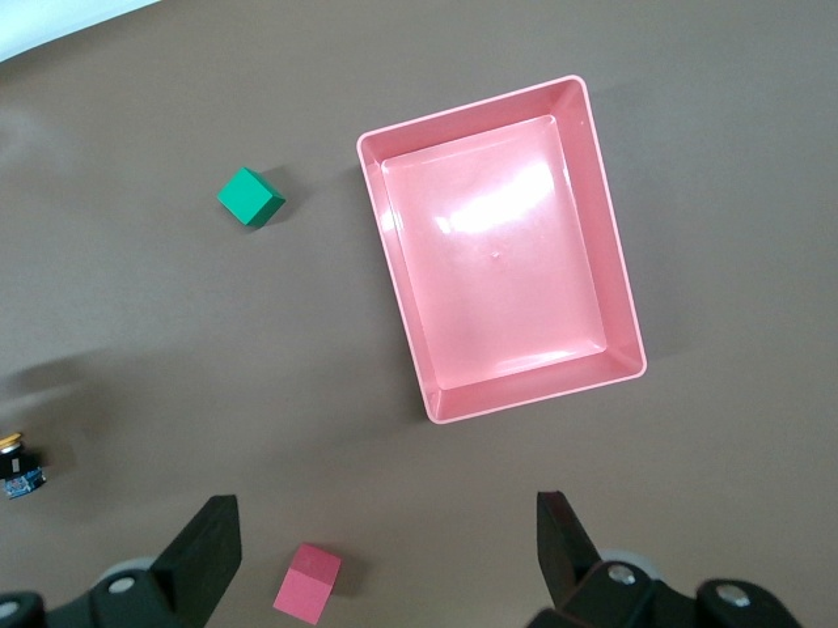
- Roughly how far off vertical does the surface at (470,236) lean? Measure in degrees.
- About 90°
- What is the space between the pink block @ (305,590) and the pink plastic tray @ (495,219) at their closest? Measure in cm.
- About 25.7 cm
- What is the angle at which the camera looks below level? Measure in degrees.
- About 82°
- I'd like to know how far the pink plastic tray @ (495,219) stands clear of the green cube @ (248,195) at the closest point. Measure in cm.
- About 10.9 cm
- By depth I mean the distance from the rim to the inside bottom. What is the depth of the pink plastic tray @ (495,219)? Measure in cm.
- About 8.9 cm
